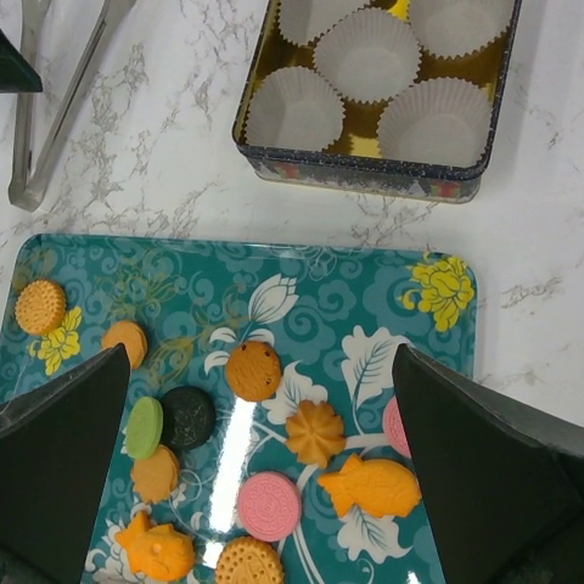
How far should the end effector advance along its axis to be level with the teal floral tray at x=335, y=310?
a: 13 centimetres
b: 23 centimetres
-> a
Do you know how far the fingertips are from the white paper cup at x=368, y=55?
a: 30 centimetres
b: 59 centimetres
-> a
How far away is the orange cookie at x=254, y=374 from the hand's fingertips?
a: 20 centimetres
b: 40 centimetres
-> a
Is the black cookie at x=189, y=408 to the gripper's left or to its right?
a: left
b: right
-> a
Sideways move to line up with the teal floral tray, please.
a: right 5 centimetres
b: left 5 centimetres
-> a
